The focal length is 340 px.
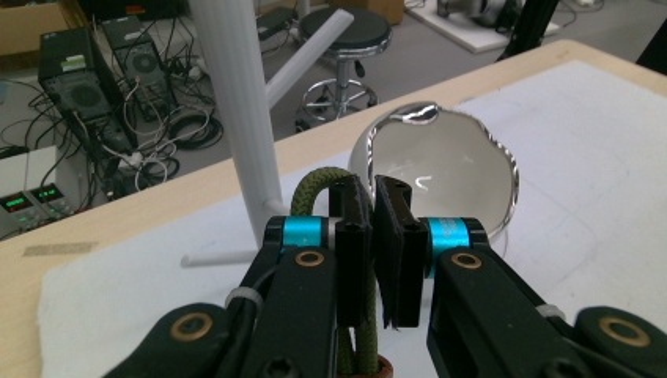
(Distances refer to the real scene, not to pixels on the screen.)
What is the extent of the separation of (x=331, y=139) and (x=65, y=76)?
1.137m

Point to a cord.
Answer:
[315,185]

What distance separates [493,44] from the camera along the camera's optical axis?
2.061m

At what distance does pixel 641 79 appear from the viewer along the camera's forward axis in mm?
549

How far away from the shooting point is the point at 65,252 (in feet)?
1.095

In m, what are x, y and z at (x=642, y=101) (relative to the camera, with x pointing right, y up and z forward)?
(0.450, 0.128, 0.494)

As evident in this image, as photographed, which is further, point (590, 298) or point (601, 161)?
point (601, 161)

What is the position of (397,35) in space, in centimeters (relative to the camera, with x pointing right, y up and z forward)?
(41.0, 99.4, 220.2)

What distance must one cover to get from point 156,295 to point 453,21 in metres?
2.513

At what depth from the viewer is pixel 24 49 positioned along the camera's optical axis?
5.556ft

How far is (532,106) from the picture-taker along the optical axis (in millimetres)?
483

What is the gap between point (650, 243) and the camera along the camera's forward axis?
326mm

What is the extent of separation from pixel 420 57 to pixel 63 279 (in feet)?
6.754

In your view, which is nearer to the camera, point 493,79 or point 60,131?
point 493,79

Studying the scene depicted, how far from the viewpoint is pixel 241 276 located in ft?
0.985

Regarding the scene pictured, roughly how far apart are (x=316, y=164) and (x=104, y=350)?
0.855ft

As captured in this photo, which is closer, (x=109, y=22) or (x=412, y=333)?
(x=412, y=333)

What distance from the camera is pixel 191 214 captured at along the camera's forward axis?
34.8 cm
